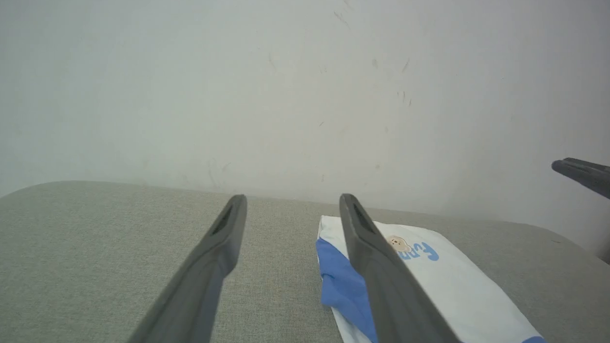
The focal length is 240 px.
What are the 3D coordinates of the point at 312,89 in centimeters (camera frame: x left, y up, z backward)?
(-1.4, 16.5, -48.7)

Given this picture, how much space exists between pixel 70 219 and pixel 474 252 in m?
0.561

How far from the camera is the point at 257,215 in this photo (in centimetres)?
37.1

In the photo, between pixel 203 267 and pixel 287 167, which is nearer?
pixel 203 267

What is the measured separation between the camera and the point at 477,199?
2.079 ft

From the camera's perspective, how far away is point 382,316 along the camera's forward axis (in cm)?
6.4

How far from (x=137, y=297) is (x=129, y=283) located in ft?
0.069

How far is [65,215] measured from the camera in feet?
0.998

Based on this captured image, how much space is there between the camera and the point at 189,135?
0.512 m

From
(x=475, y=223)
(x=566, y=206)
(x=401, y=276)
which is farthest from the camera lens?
(x=566, y=206)

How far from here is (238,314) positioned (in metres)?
0.213

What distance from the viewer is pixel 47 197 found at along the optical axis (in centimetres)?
34.3

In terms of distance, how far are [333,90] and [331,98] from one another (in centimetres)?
1.7

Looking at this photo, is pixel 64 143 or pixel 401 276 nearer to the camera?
pixel 401 276

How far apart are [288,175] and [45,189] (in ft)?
1.415

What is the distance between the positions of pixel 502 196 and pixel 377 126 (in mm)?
411

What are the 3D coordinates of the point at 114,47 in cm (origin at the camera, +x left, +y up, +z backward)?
(35.4, 23.2, -42.8)

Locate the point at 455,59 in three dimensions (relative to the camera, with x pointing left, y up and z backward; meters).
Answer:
(-0.302, 0.226, -0.479)

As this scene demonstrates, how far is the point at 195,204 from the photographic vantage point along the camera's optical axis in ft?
1.242

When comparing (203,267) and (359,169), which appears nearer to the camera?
(203,267)

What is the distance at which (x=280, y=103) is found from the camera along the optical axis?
49.5cm

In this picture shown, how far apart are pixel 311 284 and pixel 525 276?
307 millimetres

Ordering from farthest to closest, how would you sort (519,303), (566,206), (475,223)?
(566,206)
(475,223)
(519,303)
